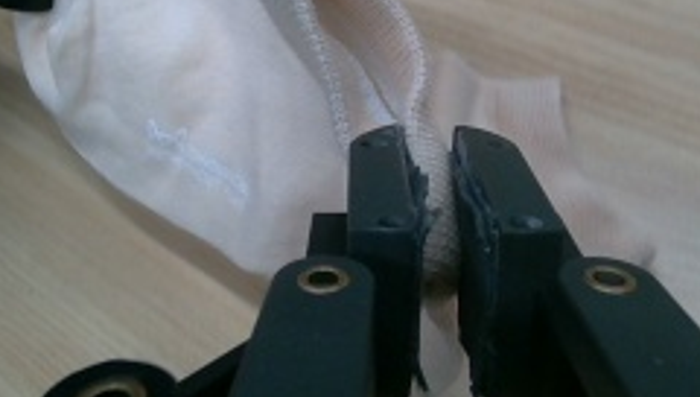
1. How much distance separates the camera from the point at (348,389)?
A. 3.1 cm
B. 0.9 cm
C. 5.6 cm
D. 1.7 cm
C.
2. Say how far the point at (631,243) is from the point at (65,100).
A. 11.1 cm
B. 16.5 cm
B.
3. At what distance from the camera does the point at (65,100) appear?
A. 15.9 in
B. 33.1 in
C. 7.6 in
C.
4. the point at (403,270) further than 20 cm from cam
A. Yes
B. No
B.
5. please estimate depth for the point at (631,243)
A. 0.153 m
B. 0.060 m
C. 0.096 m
A.
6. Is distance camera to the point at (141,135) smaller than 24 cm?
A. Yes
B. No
A.
